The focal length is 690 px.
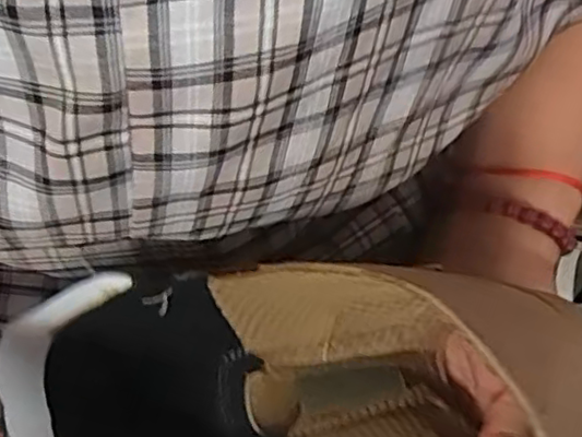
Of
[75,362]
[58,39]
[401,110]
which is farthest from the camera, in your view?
[75,362]

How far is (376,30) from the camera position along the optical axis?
205 mm

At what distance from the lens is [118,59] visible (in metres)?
0.177

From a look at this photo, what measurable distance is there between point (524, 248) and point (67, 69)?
234 mm

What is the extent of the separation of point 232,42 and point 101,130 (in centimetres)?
4.7

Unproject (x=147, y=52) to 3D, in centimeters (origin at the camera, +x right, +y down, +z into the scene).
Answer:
(-3.7, -4.2, 17.6)

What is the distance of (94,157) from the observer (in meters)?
0.203

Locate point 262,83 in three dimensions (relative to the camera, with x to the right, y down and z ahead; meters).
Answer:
(-0.009, -0.037, 0.194)

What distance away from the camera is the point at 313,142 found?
0.232 meters

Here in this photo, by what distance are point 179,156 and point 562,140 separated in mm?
212

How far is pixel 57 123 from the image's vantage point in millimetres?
191

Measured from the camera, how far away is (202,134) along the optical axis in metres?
0.202

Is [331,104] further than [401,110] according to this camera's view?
No

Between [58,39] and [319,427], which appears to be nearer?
[58,39]

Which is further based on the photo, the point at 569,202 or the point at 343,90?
the point at 569,202

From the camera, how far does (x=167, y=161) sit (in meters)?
0.209

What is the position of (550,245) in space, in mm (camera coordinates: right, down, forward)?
(119, 13, 338)

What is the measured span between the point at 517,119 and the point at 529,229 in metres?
0.054

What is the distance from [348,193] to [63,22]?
0.145 m

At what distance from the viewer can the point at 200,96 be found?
0.191 m

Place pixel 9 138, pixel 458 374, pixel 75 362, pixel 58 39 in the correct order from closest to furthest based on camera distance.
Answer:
pixel 58 39 < pixel 9 138 < pixel 75 362 < pixel 458 374

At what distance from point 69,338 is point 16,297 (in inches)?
2.16

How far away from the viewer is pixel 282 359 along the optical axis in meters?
0.315
